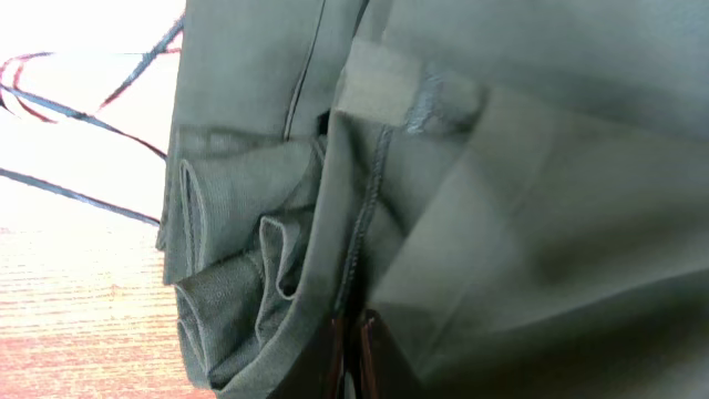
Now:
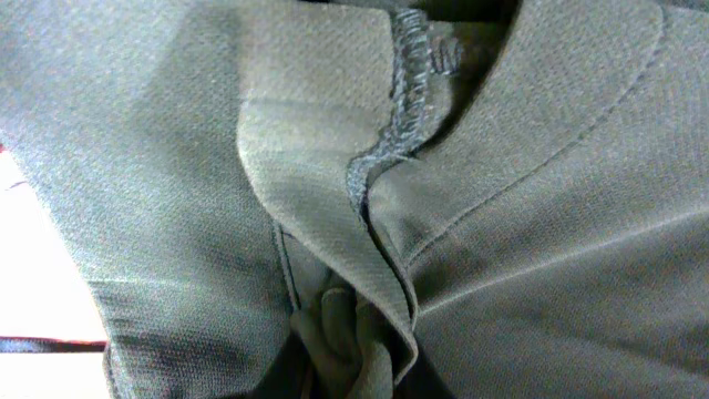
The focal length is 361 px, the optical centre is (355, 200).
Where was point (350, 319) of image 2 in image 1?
on the gripper
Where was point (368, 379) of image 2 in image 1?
on the gripper
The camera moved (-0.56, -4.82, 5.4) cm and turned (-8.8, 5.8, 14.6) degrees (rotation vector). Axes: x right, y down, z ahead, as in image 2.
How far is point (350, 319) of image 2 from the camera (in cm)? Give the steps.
Match in image 1: it moves with the camera, so can't triangulate
Depth ≈ 8.5 cm
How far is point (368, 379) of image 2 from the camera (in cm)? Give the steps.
Match in image 1: it moves with the camera, so can't triangulate
Depth ≈ 6.0 cm
